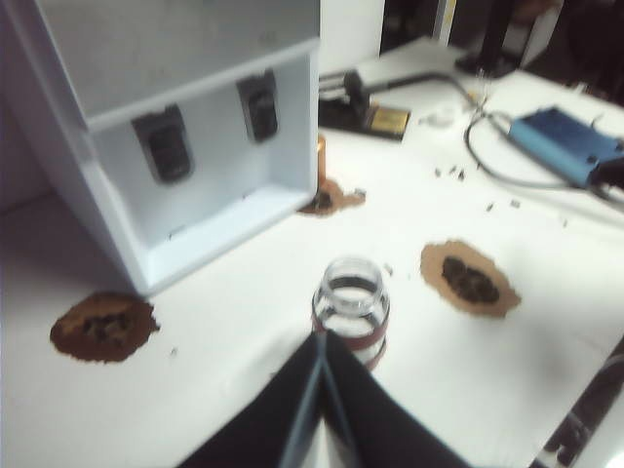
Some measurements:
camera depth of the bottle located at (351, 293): 35 centimetres
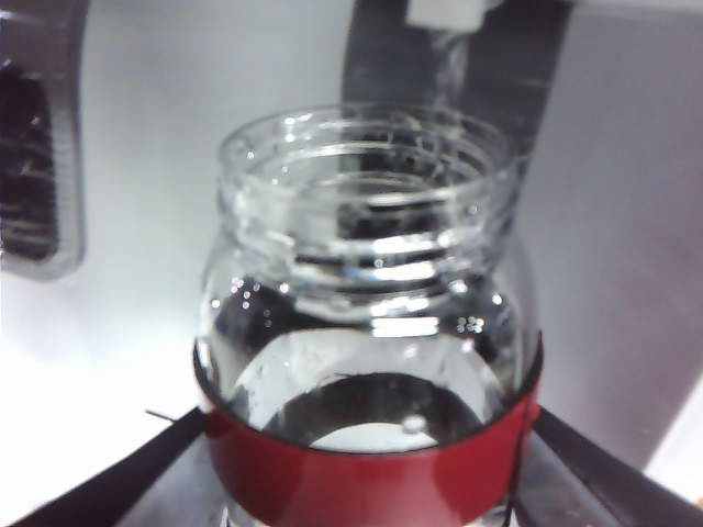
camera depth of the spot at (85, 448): 22 centimetres
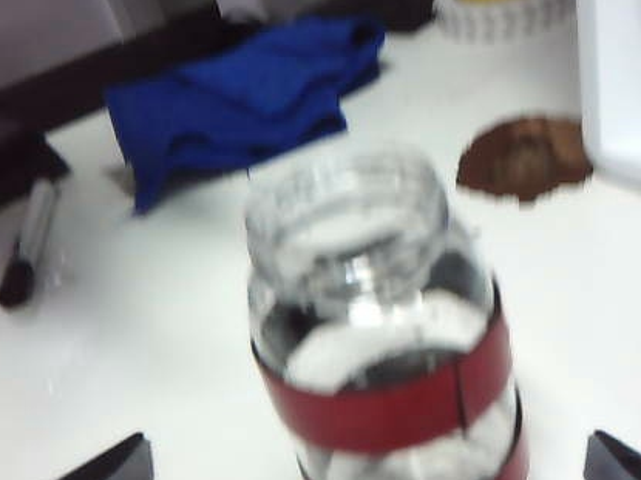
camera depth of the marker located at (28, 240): 45 centimetres
